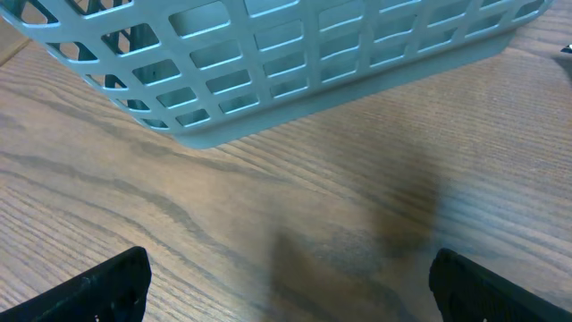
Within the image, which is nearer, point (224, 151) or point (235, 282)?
point (235, 282)

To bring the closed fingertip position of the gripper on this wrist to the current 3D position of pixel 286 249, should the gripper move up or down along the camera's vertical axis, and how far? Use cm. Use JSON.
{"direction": "down", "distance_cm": 2.5}

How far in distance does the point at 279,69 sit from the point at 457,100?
14.9 centimetres

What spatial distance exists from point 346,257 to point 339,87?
122mm

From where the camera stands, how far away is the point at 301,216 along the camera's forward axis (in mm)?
205

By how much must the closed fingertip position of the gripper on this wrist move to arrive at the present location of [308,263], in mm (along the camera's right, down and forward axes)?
(14, 32, 93)

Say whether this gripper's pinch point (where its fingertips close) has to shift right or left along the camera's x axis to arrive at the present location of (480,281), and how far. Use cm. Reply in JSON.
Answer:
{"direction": "right", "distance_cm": 4.9}

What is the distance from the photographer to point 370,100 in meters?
0.245

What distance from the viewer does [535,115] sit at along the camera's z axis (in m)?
0.214

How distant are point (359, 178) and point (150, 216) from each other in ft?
0.532

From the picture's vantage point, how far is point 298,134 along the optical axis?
0.240 m

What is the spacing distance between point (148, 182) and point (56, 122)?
0.480ft

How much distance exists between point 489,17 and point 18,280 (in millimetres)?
384

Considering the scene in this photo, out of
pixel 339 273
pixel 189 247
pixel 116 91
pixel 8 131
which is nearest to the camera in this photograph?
pixel 116 91

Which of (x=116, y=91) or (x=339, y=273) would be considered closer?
(x=116, y=91)

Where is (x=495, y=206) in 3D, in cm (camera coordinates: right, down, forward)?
(13.5, 2.9, 18.7)

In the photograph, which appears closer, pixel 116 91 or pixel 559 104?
pixel 116 91

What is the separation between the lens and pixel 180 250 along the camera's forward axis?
0.206m

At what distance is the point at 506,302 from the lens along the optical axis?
0.207ft

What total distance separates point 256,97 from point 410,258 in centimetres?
14.6

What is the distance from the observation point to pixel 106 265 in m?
0.078

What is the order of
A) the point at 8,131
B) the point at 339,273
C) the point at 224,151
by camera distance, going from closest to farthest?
the point at 339,273 < the point at 224,151 < the point at 8,131

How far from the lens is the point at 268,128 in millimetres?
246

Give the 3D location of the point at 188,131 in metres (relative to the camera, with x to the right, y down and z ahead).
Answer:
(-0.074, -0.022, 0.213)

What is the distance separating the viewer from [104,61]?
5.50 inches

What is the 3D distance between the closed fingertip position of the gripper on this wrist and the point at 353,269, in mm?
103

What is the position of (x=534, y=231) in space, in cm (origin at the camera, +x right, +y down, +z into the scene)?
(15.1, 4.3, 17.7)
